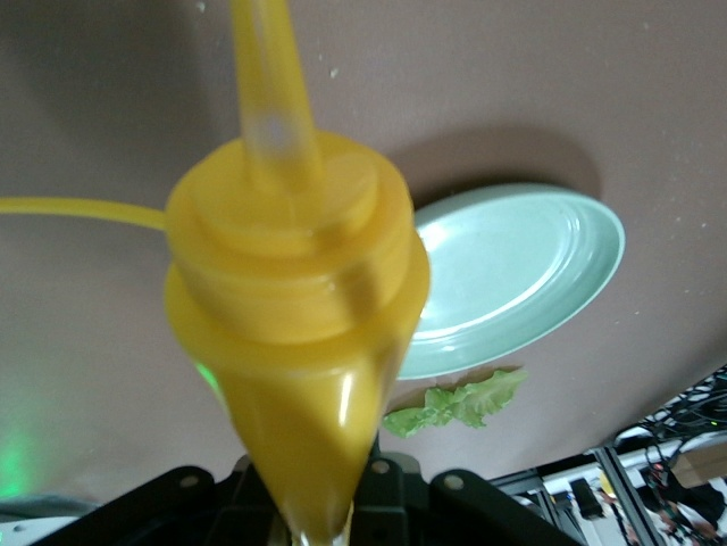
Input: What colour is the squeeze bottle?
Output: The squeeze bottle is yellow.
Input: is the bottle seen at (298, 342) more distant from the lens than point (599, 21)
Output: No
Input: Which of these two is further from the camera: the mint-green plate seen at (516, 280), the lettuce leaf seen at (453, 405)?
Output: lettuce leaf
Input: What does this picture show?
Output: A gripper's view of a yellow squeeze bottle held above a surface with a pale green plate and a lettuce leaf on it, with some cluttered equipment in the background.
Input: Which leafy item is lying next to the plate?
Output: A piece of lettuce is lying next to the plate.
